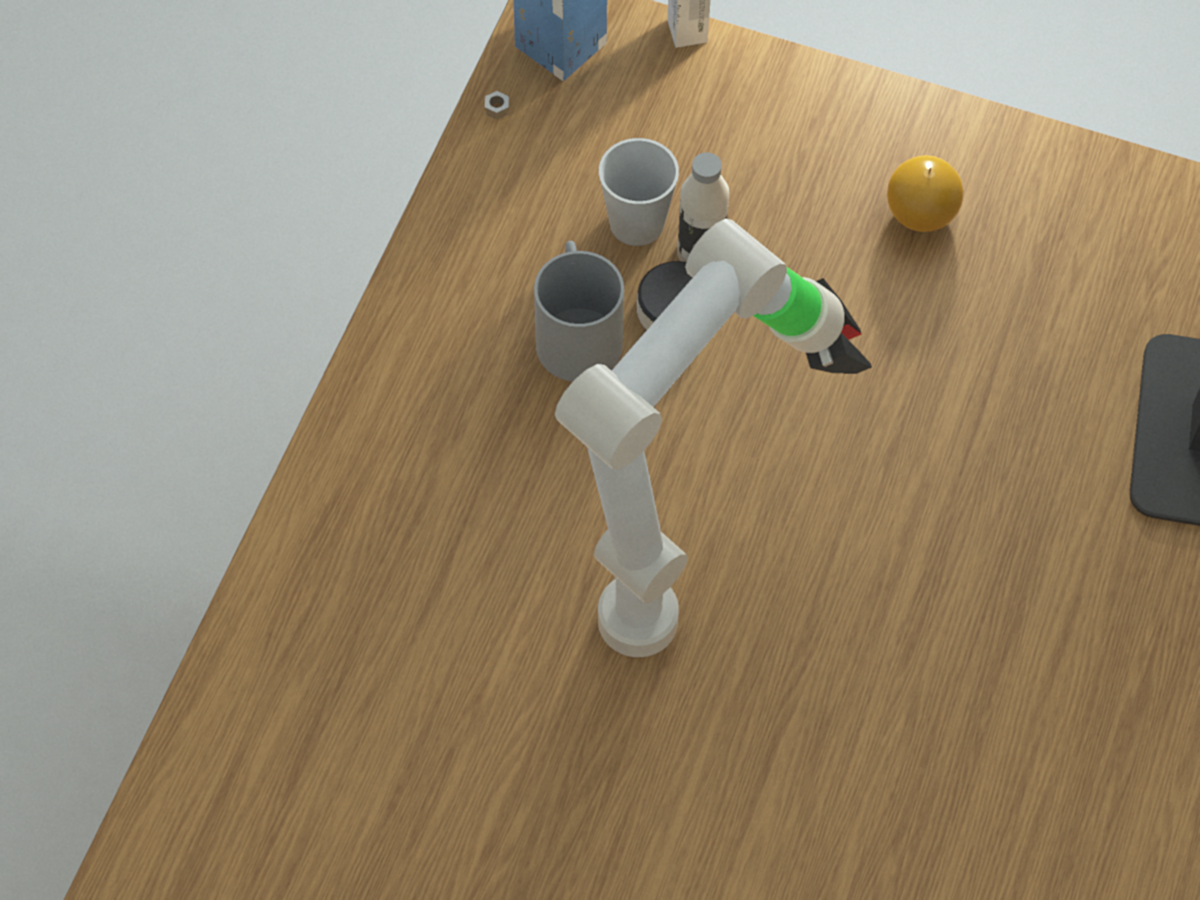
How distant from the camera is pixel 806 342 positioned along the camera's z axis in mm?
2388

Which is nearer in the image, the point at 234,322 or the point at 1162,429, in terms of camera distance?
the point at 1162,429

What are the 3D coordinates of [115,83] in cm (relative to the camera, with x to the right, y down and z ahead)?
(-68.7, -52.0, 367.5)

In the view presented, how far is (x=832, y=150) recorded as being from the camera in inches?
112.38

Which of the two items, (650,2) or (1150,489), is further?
(650,2)

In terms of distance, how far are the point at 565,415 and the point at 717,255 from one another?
0.719 ft

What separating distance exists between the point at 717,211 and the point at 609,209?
12.9 centimetres

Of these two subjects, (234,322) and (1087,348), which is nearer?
(1087,348)

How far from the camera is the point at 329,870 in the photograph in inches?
96.22

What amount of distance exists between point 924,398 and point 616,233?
1.236 ft

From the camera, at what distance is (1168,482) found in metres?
2.642

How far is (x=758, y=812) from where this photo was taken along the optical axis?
8.121 feet

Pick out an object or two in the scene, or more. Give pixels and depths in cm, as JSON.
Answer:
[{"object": "bottle", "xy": [701, 202], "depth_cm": 267.0}, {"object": "nut", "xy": [496, 99], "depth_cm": 287.7}]

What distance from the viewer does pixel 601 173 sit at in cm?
271.9

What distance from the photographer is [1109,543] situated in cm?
261.9

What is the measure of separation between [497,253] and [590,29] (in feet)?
0.938

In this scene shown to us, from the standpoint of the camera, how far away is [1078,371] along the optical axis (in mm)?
2718

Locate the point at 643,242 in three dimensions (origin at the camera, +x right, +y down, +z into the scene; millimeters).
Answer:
(47, -223, 2785)
